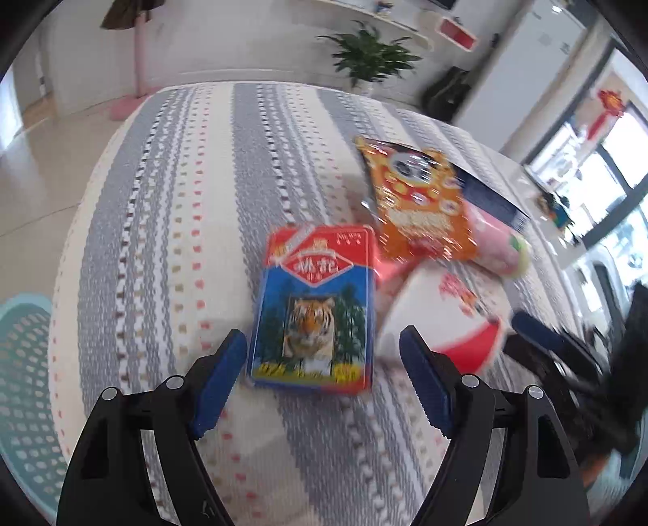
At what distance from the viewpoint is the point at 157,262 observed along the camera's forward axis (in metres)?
0.13

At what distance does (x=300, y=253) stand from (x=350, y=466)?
0.12 metres

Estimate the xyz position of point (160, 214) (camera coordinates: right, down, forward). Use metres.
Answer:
(-0.115, -0.035, 0.147)

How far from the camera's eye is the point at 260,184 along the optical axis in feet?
0.61

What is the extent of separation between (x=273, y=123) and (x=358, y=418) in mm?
276

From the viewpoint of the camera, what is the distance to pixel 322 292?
12.3cm

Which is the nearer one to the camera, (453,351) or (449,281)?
(453,351)

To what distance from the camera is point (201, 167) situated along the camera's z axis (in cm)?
17.8

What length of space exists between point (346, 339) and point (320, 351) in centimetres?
1.4

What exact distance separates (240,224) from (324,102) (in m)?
0.24

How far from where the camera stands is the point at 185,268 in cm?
13.5

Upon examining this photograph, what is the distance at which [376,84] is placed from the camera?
117.9 centimetres

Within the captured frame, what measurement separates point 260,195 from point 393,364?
5.86 inches

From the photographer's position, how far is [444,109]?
5.066ft

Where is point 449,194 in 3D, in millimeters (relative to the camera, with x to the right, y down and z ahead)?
(96, -53, 169)

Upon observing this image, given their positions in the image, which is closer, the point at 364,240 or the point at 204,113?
the point at 364,240

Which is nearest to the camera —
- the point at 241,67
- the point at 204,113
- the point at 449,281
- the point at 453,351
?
the point at 453,351

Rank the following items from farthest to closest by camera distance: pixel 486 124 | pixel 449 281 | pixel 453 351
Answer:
pixel 486 124 → pixel 449 281 → pixel 453 351

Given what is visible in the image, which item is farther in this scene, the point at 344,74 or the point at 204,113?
the point at 344,74

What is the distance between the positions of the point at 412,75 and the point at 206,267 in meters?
1.96

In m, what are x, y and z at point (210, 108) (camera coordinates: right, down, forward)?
(-0.129, -0.178, 0.225)

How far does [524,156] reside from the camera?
1620 millimetres

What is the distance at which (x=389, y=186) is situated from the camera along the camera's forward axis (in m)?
0.17
